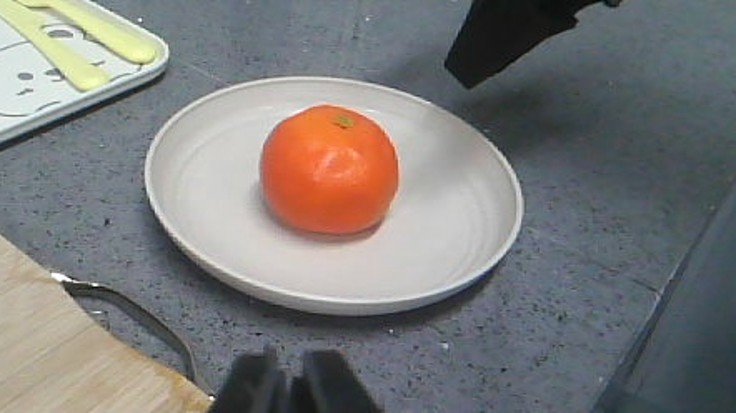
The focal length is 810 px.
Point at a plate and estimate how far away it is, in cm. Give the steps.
Pixel: (455, 218)
Endpoints: (146, 173), (521, 219)
Size in the image = sqrt((521 - 146)^2 + (219 - 173)^2) = 378 px
Real size: about 19.5 cm
Depth = focal length * real size / size in the image = 810 * 19.5 / 378 = 41.8 cm
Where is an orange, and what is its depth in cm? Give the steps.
Pixel: (328, 160)
Endpoints: (260, 169), (398, 169)
Size in the image = 398 - 260 = 138 px
Real size: about 7.2 cm
Depth = focal length * real size / size in the image = 810 * 7.2 / 138 = 42.3 cm
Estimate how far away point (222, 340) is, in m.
0.373
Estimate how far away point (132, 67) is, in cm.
54.9
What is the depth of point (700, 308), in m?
1.059
